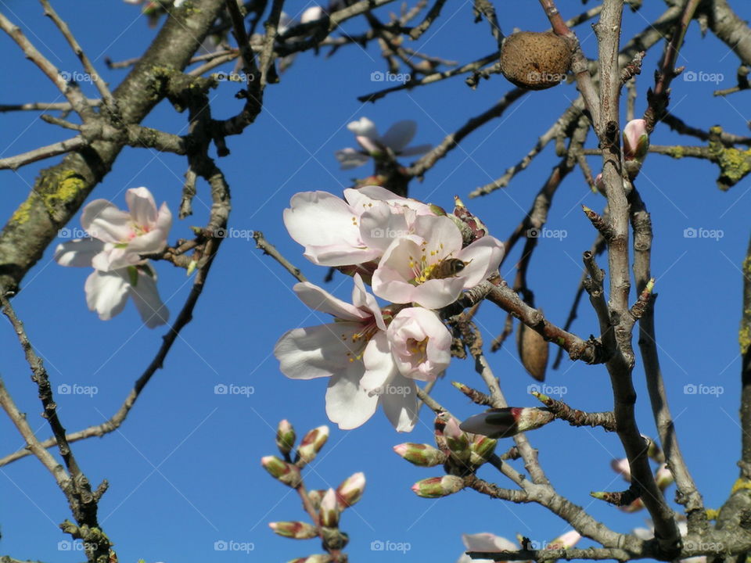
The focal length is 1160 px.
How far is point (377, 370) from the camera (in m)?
0.35
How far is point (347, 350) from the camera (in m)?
0.38
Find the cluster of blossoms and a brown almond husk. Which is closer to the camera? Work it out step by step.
Cluster of blossoms: at (393, 275), depth ≈ 33.4 cm
Brown almond husk: at (535, 59), depth ≈ 38.8 cm
Compare the depths: 33.4 < 38.8
Answer: cluster of blossoms
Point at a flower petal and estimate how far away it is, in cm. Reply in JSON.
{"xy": [316, 350], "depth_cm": 37.7}
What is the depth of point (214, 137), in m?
0.57
